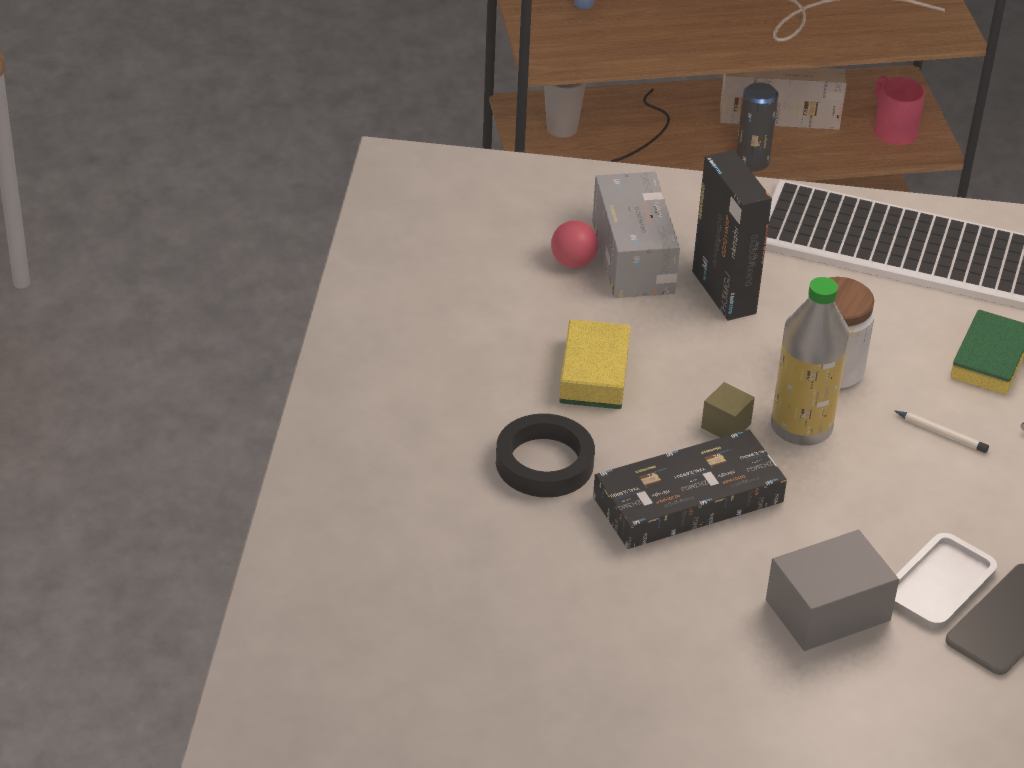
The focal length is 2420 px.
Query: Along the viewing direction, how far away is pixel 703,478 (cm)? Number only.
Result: 258
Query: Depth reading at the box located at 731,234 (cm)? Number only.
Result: 276
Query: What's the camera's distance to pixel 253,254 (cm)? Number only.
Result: 420
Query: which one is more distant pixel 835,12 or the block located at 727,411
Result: pixel 835,12
